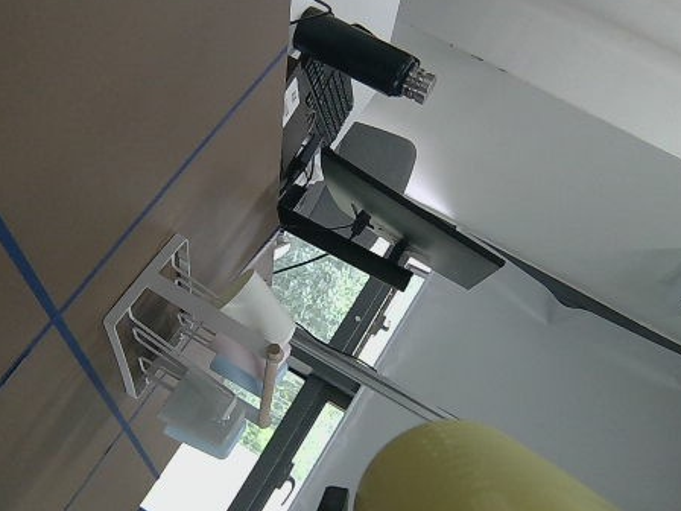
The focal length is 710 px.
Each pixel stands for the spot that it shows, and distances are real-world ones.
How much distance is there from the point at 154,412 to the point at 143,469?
6.80 inches

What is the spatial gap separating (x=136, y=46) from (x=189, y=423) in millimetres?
425

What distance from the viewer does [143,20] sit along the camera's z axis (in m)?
0.519

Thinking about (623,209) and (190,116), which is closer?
(190,116)

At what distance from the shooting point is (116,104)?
540 mm

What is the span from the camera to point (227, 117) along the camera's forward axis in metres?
0.752

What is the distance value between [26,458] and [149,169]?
1.097 ft

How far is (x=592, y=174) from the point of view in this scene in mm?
2482

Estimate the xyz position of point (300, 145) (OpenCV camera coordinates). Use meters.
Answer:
(-0.069, -0.187, 1.203)

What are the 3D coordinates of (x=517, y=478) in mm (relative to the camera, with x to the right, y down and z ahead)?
(55, 69, 219)

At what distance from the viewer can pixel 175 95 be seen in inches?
24.38

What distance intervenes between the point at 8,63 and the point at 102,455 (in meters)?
0.664

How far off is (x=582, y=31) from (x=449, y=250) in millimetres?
1634

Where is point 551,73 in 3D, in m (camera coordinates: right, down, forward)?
(0.681, -0.588, 2.335)

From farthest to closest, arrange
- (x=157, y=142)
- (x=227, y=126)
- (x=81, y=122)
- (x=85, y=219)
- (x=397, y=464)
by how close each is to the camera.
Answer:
1. (x=227, y=126)
2. (x=157, y=142)
3. (x=85, y=219)
4. (x=81, y=122)
5. (x=397, y=464)

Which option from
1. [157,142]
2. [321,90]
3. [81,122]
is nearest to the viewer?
[81,122]

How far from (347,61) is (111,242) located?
568mm

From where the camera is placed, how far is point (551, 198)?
269.0 centimetres

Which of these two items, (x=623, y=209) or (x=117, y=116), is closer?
(x=117, y=116)

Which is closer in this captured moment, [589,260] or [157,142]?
[157,142]

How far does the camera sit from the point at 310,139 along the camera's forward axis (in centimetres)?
130.0

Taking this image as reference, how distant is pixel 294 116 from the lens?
1.084 metres

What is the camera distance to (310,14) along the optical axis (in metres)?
1.100
